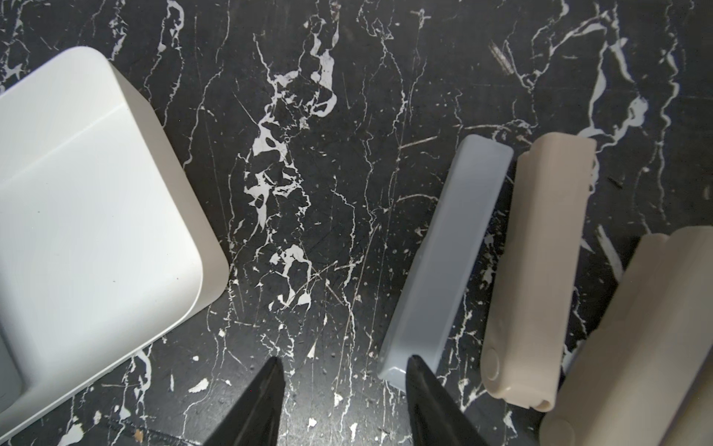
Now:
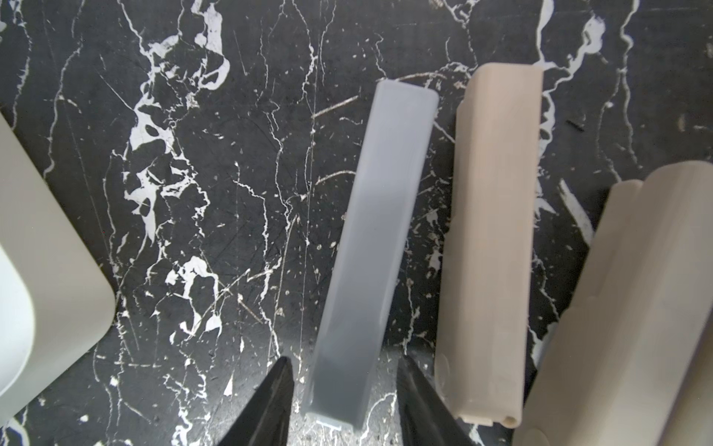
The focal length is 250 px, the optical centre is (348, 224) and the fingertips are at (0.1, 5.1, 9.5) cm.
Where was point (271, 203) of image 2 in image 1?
[359, 211]
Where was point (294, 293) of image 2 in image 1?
[371, 285]
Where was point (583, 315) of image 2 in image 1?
[608, 335]
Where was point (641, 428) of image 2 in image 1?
[651, 423]
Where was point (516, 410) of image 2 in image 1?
[551, 397]
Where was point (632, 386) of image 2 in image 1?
[646, 390]
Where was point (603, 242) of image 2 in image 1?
[630, 280]
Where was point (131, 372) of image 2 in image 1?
[235, 328]
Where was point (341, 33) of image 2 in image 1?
[428, 85]
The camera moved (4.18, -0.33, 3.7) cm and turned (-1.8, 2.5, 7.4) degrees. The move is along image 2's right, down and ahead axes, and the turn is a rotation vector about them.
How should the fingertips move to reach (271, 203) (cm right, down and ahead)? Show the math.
Same point in image 1: (359, 211)
Lens distortion: small
With the camera's turn undone = (359, 211) rotated by (1.8, -2.5, -7.4) degrees = (346, 203)
Parallax in x = 346 - 271 = 75 px
Pixels from centre = 346 - 348 = -2 px
Depth = (focal length × move right - pixels from centre × move ahead) / parallax = (250 × 4.18 - (-2) × 3.7) / 75 = (1045 - (-7.4)) / 75 = 1052.4 / 75 = 14.0 cm
Right of the camera = (x - centre x) × depth / focal length = (271 - 348) × 14.0 / 250 = -4.3 cm
Down from the camera = (y - centre y) × depth / focal length = (203 - 224) × 14.0 / 250 = -1.2 cm
Offset = (right, down, depth) - fingertips = (-4.3, -1.2, 14.0) - (0.1, 5.1, 9.5) = (-4.4, -6.3, 4.5) cm
If I closed now, would that point be between the fingertips? no
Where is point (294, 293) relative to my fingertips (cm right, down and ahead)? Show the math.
Same point in image 1: (371, 285)
Lens distortion: small
With the camera's turn undone = (371, 285) rotated by (1.8, -2.5, -7.4) degrees = (367, 274)
Parallax in x = 367 - 294 = 73 px
Pixels from centre = 367 - 348 = 19 px
Depth = (focal length × move right - pixels from centre × move ahead) / parallax = (250 × 4.18 - 19 × 3.7) / 73 = (1045 - 70.3) / 73 = 974.7 / 73 = 13.4 cm
Right of the camera ≈ -2.9 cm
Down from the camera ≈ 3.4 cm
Offset = (right, down, depth) - fingertips = (-2.9, 3.4, 13.4) - (0.1, 5.1, 9.5) = (-3.0, -1.7, 3.9) cm
If I closed now, would that point be between the fingertips? no
